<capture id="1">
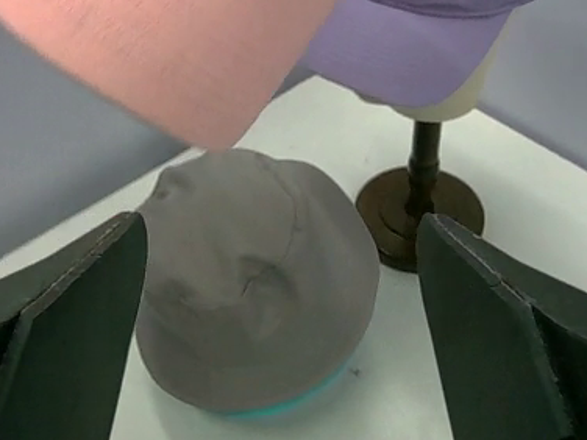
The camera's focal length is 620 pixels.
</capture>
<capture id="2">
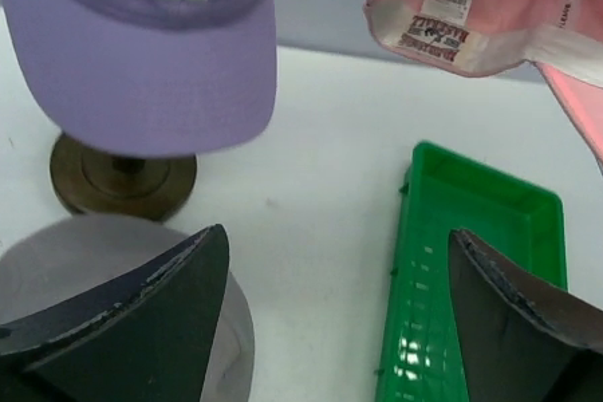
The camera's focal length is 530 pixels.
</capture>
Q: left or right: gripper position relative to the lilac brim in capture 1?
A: left
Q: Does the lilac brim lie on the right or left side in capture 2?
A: left
